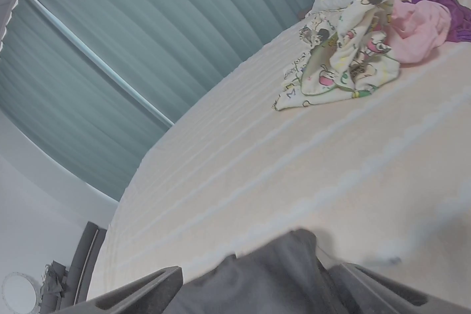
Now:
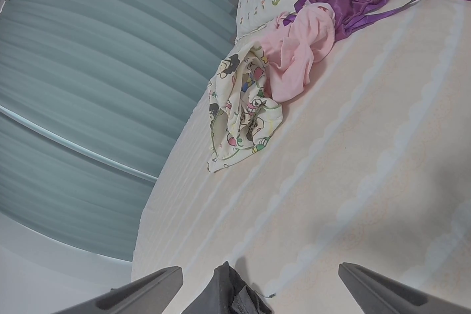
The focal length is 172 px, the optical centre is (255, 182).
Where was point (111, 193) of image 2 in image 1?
[122, 126]
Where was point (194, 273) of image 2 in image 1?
[225, 219]
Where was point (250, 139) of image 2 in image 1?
[354, 81]
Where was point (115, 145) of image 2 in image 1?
[144, 77]
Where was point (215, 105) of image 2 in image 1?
[326, 32]
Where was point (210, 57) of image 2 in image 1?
[273, 22]
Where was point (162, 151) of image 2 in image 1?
[190, 98]
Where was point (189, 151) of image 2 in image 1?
[232, 96]
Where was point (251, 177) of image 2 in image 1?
[350, 118]
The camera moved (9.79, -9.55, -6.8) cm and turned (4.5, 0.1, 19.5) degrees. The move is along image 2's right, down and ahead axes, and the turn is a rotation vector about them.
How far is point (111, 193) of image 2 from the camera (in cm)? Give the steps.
Match in image 1: (122, 126)
Lens distortion: too large to triangulate
Depth ≈ 148.9 cm
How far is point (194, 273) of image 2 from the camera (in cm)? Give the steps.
Match in image 1: (225, 219)
Lens distortion: too large to triangulate
Depth ≈ 30.5 cm
